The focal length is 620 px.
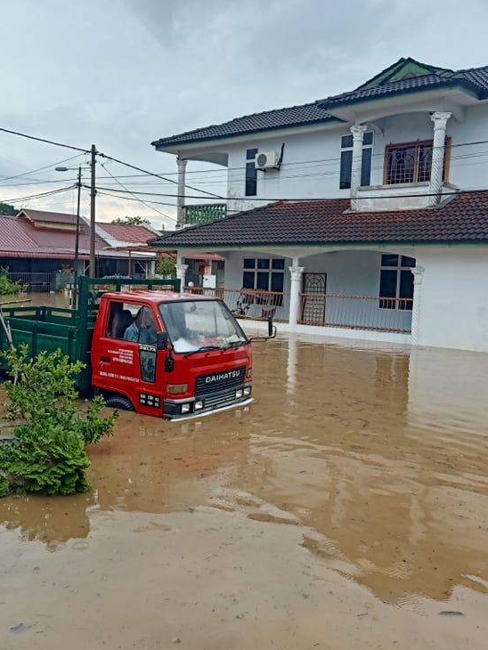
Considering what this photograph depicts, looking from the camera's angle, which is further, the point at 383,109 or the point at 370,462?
the point at 383,109

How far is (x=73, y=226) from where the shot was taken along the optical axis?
160 ft

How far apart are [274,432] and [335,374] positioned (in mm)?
4982

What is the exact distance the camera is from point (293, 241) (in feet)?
66.1

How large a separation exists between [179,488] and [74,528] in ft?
4.07

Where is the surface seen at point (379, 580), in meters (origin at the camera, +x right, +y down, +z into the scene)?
(0.95, 1.79, 4.38)

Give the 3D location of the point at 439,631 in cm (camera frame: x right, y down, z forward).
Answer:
(117, 184, 378)

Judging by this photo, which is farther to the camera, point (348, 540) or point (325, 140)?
point (325, 140)

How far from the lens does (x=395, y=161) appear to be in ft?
69.5

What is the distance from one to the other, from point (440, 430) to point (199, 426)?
3.30 metres

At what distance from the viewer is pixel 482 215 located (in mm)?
17658

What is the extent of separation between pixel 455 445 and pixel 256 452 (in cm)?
257

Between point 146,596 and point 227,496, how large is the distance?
1.94 metres

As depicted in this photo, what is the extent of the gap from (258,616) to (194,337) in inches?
190

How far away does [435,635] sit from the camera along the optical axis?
12.3 feet

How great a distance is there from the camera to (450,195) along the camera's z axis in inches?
776

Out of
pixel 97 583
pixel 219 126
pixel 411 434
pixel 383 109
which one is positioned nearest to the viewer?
pixel 97 583

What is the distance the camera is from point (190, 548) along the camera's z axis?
4781mm

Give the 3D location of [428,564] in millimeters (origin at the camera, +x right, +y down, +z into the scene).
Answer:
(1361, 1771, 4644)

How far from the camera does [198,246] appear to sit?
23.1 metres

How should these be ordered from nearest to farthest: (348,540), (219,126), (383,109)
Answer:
1. (348,540)
2. (383,109)
3. (219,126)

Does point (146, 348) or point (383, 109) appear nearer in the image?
point (146, 348)

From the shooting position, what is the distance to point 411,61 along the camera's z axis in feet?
69.4
